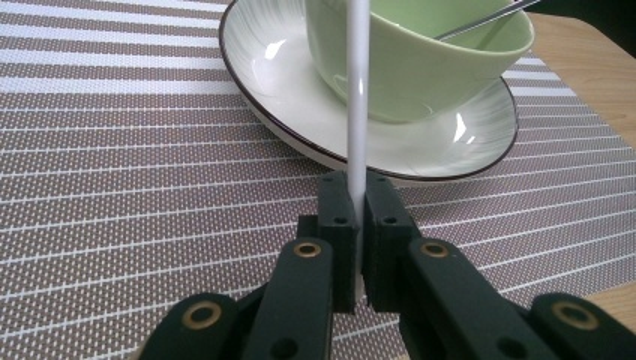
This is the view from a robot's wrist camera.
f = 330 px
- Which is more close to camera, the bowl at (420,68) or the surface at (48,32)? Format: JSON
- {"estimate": "bowl at (420,68)"}
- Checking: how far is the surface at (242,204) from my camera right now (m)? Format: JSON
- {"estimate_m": 0.149}
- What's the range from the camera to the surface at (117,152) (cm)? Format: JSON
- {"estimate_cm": 14.9}
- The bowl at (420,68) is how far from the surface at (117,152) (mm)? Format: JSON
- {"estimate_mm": 141}
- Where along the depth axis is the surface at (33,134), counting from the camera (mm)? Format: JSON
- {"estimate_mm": 145}
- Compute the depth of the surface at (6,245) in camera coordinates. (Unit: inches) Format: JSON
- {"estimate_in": 4.6}
